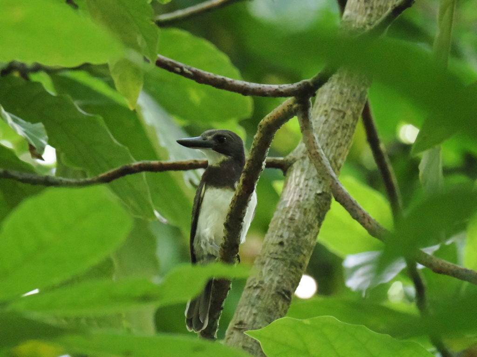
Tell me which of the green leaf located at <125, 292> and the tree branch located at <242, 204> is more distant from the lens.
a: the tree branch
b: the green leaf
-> a
